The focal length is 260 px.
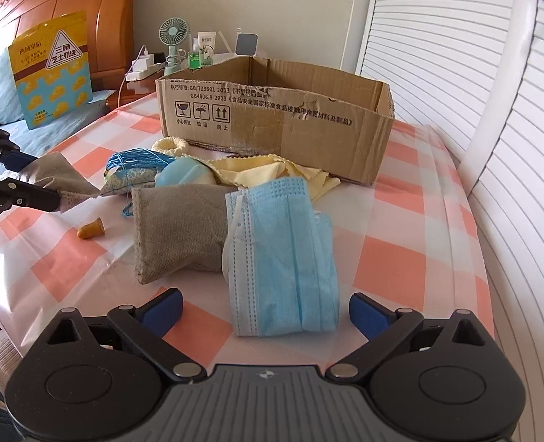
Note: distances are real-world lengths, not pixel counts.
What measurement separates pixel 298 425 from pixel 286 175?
0.604 ft

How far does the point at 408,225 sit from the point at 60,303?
288 millimetres

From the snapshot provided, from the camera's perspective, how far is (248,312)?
13.8cm

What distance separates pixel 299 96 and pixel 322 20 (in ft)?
2.947

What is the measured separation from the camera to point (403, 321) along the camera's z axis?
0.079m

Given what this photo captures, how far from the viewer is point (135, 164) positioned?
8.28 inches

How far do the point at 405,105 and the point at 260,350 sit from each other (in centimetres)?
68.7

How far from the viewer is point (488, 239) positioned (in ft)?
0.936

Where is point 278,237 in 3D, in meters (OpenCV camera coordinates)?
(0.003, 0.009, 0.140)

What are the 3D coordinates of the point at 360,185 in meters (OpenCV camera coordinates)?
(0.091, -0.037, 0.262)

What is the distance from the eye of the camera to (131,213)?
0.201 metres

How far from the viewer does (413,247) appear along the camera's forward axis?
20.3cm

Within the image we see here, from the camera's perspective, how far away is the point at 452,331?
6.5 cm

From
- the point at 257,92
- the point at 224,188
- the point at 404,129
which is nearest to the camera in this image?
the point at 224,188

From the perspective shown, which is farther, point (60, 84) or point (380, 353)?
point (60, 84)

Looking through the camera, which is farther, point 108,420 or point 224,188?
point 224,188

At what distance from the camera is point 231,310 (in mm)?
139

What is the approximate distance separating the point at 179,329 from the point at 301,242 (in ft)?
0.280

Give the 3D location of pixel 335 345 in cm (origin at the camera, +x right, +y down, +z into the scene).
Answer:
(3.7, 7.1, 13.9)

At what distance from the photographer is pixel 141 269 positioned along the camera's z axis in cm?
15.2

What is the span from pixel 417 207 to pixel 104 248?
0.946ft

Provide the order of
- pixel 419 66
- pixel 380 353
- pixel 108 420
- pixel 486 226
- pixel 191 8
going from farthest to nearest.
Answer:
pixel 191 8
pixel 419 66
pixel 486 226
pixel 380 353
pixel 108 420

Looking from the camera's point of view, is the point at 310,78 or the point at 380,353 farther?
the point at 310,78
